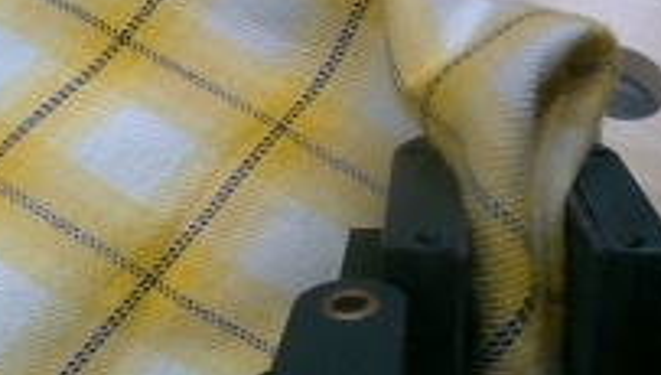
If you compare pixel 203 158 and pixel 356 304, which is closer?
pixel 356 304

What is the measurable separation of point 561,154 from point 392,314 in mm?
31

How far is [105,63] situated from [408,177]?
0.139 feet

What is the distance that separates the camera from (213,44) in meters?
0.10

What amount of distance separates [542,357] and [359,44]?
48 millimetres

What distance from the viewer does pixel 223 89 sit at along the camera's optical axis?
0.10 metres

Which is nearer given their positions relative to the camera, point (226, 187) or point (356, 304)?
point (356, 304)

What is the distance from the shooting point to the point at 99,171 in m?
0.09

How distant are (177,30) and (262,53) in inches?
0.45

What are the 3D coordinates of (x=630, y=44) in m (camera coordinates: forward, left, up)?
(0.335, -0.150, 0.072)

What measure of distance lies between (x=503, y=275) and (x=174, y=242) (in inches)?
1.62

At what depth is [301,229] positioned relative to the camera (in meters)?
0.10

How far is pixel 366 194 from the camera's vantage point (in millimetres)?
96

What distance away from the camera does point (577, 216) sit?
7.7cm

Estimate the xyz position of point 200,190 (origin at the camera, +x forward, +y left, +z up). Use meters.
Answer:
(0.094, 0.016, 0.000)

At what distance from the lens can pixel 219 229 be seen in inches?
3.70

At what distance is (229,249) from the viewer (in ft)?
0.31

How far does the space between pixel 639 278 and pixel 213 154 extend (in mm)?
55

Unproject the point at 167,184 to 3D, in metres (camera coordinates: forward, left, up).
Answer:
(0.094, 0.020, 0.001)

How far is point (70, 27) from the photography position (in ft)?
0.32
